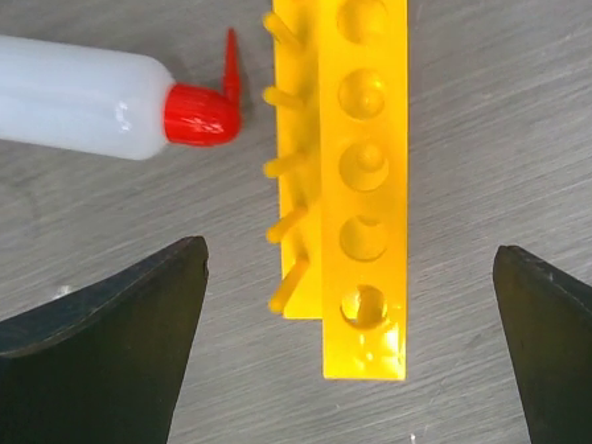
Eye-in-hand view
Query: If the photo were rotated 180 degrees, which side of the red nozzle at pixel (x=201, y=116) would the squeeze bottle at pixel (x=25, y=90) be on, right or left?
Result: Right
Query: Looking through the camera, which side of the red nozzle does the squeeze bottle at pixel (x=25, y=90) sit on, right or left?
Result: Left
